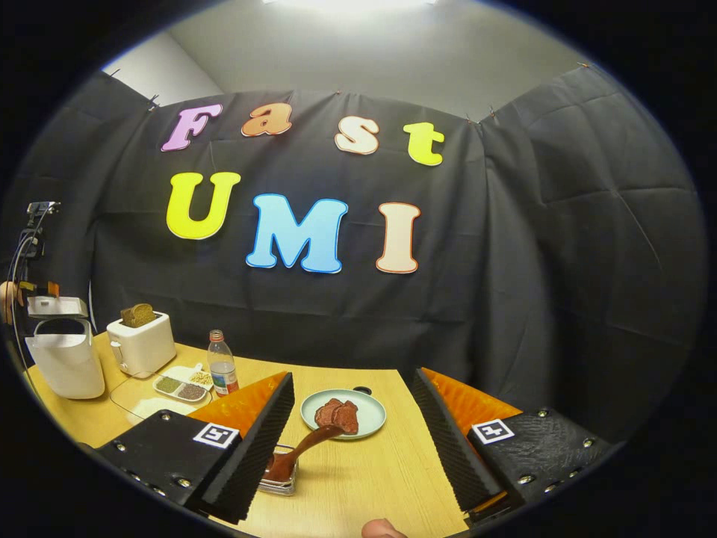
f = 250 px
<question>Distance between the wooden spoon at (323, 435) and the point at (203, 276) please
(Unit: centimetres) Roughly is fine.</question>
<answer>That's roughly 79 centimetres.</answer>
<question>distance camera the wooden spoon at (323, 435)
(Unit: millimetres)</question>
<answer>Roughly 222 millimetres.</answer>
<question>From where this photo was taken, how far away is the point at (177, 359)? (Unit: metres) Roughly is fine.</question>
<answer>Roughly 0.55 metres.</answer>
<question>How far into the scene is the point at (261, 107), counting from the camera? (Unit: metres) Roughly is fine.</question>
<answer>Somewhere near 0.77 metres.</answer>
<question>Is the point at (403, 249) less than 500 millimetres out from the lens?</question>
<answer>no</answer>
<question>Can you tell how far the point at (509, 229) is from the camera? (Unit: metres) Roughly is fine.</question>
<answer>About 0.77 metres from the camera.</answer>
